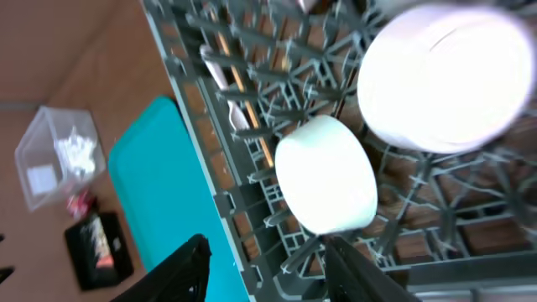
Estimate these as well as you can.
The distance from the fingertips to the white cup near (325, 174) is 6.5 inches.
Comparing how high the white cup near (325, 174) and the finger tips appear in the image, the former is higher.
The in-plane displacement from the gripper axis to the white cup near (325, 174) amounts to 2.1 inches to the right and 2.1 inches down.
